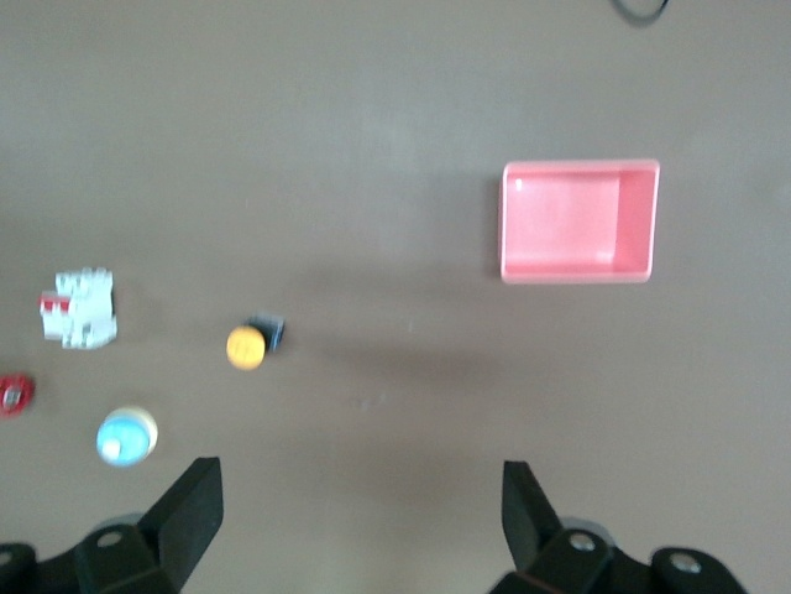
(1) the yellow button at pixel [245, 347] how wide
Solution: around 4.0 cm
